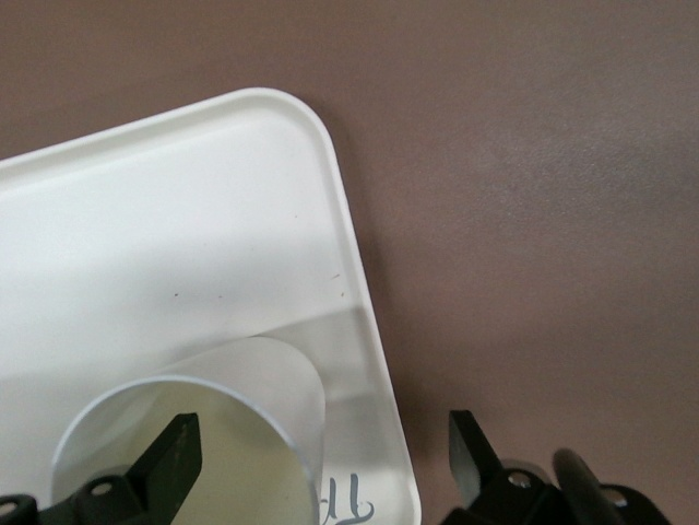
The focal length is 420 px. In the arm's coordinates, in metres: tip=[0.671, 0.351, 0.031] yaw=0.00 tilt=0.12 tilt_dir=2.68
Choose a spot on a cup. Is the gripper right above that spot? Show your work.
Cup: at (253, 388)
Where the gripper would land: (324, 418)
Error right in the image ≈ -0.014 m
Error up in the image ≈ 0.025 m
Image right, in the arm's axes = (cos(yaw), sin(yaw)) = (cos(0.00), sin(0.00)) = (1.000, 0.000)
Image up, in the arm's axes = (-sin(yaw), cos(yaw)) = (0.000, 1.000)
Move = error right × image right + error up × image up = -0.014 × (1.000, 0.000) + 0.025 × (0.000, 1.000) = (-0.014, 0.025) m
Target = tip + move = (0.671, 0.351) + (-0.014, 0.025) = (0.657, 0.376) m
Length of the move = √((-0.014)² + 0.025²) = 0.029 m
Lined up (within 0.02 m)? 0.029 ≥ 0.02, so no
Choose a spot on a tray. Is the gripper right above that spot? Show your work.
Tray: at (168, 235)
Where the gripper would land: (324, 418)
Error right in the image ≈ -0.075 m
Error up in the image ≈ 0.072 m
Image right, in the arm's axes = (cos(yaw), sin(yaw)) = (cos(0.00), sin(0.00)) = (1.000, 0.000)
Image up, in the arm's axes = (-sin(yaw), cos(yaw)) = (0.000, 1.000)
Move = error right × image right + error up × image up = -0.075 × (1.000, 0.000) + 0.072 × (0.000, 1.000) = (-0.075, 0.072) m
Target = tip + move = (0.671, 0.351) + (-0.075, 0.072) = (0.596, 0.423) m
Length of the move = √((-0.075)² + 0.072²) = 0.104 m
Lined up (within 0.02 m)? 0.104 ≥ 0.02, so no
